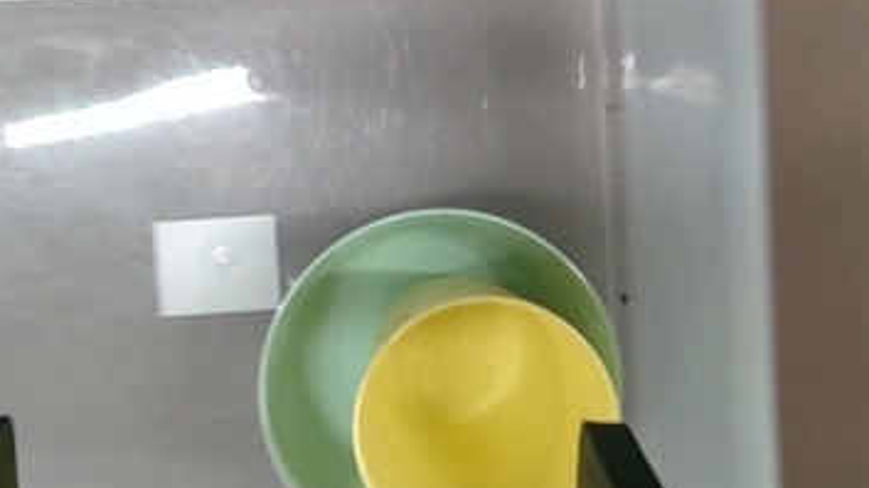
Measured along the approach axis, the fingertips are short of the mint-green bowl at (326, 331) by 16.5 cm.
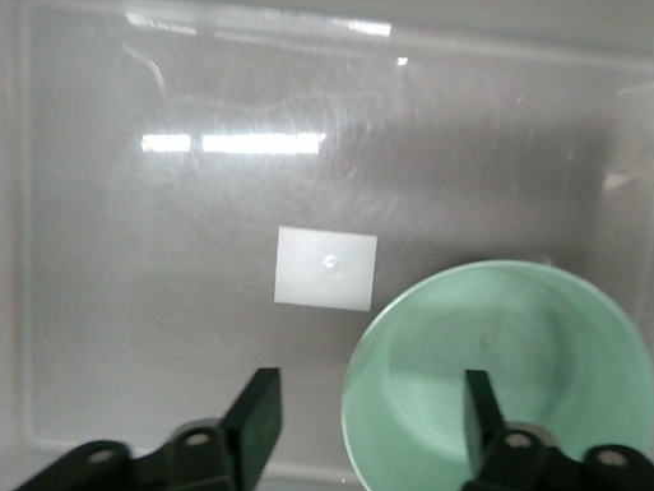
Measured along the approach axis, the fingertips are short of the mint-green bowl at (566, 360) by 6.3 cm.
